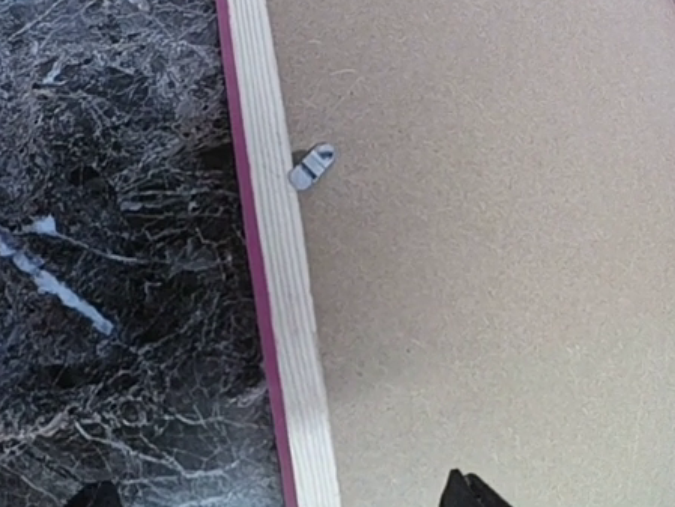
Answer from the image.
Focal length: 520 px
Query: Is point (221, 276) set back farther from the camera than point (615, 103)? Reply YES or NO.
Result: NO
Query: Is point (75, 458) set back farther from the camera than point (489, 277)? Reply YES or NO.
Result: NO
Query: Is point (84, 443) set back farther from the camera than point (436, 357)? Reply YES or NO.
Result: NO
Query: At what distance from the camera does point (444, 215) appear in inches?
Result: 7.5 in
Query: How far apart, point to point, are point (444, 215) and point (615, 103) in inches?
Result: 5.3 in
